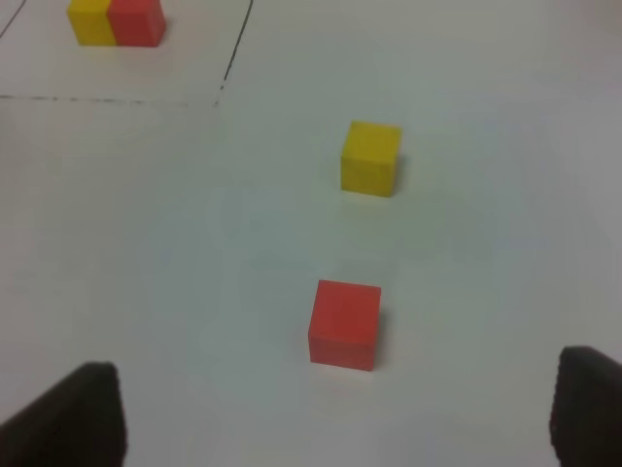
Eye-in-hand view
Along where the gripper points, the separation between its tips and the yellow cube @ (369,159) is 33 cm.
